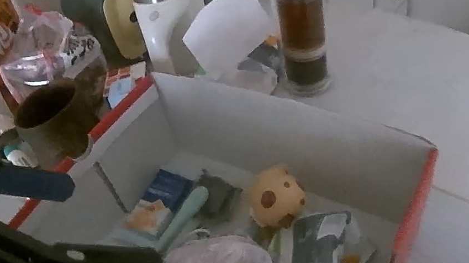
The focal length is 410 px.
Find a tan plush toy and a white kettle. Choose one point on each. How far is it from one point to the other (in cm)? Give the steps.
Tan plush toy: pixel (275, 194), depth ≈ 30.1 cm
White kettle: pixel (167, 0), depth ≈ 45.1 cm
Offset in the image plane ≈ 25.9 cm
Depth offset = 45.1 - 30.1 = 15.0 cm
Distance = √(offset in the image plane² + depth offset²) = √(25.9² + 15.0²) = 29.9 cm
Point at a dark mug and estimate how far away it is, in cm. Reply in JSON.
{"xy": [57, 119], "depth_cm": 37.9}
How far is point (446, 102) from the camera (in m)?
0.443
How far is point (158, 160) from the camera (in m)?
0.420
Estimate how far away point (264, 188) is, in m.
0.307
